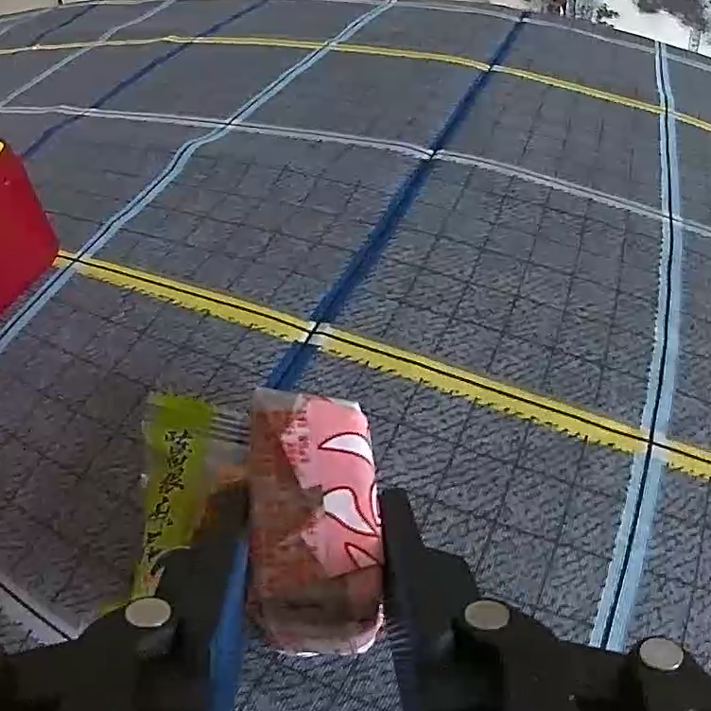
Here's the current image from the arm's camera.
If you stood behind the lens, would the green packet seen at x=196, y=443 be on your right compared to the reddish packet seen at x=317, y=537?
no
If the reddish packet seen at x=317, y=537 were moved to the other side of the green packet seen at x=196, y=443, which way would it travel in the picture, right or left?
left
